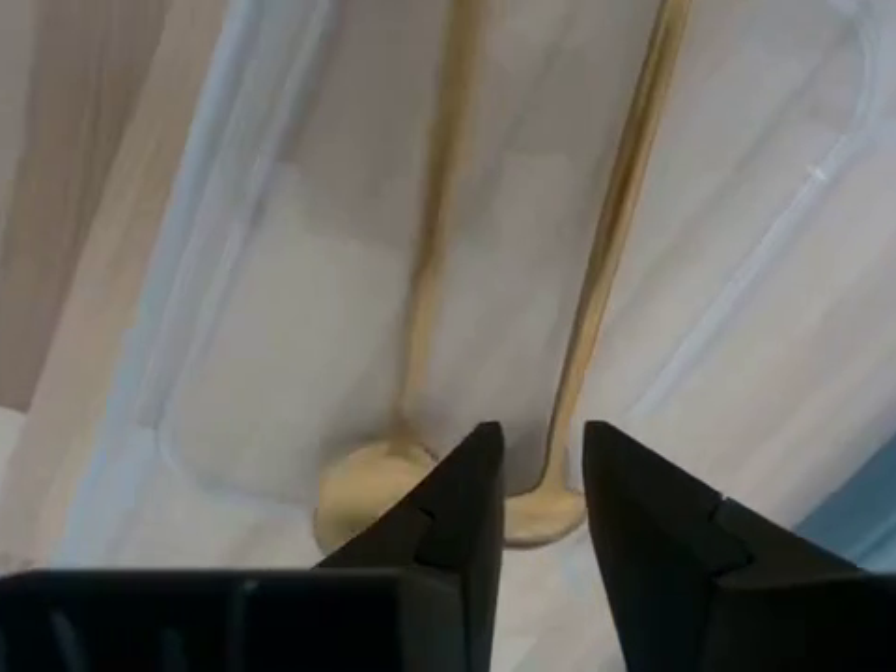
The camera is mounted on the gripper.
[INFO] approach-axis distance from the jaw tips to the gold spoon at (546,512): 4.9cm
